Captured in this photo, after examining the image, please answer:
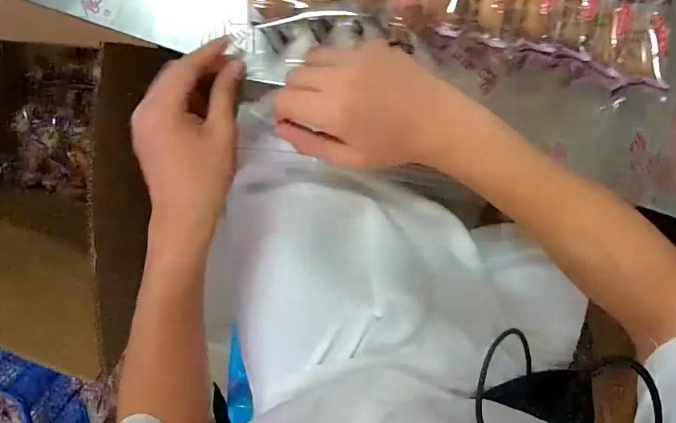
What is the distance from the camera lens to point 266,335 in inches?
19.80

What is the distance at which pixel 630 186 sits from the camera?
0.41m

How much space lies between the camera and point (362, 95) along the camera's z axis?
0.31m

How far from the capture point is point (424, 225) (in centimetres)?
50.7

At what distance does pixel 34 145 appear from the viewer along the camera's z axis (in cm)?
96.5

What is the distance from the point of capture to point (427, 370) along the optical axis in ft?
1.54

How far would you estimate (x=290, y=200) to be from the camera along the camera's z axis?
1.606ft

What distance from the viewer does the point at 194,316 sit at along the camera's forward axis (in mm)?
371

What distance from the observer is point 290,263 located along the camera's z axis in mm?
492

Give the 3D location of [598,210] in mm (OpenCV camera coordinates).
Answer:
(183, 4, 317)

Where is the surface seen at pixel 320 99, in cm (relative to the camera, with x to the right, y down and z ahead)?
(-1.2, -7.3, 32.1)

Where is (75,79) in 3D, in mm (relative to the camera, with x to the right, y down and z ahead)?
(-577, -252, 930)
